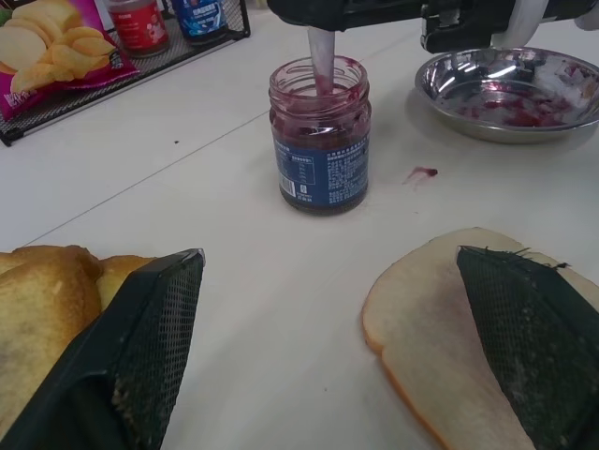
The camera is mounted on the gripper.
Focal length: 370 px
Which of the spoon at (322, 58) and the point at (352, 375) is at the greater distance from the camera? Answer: spoon at (322, 58)
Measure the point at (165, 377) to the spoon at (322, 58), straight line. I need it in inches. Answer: 6.9
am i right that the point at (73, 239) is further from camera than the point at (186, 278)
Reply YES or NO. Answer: YES
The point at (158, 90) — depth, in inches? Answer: 15.0
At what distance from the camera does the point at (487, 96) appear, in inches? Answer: 12.1
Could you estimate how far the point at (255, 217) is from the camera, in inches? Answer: 9.3
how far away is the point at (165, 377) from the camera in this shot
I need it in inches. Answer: 2.8
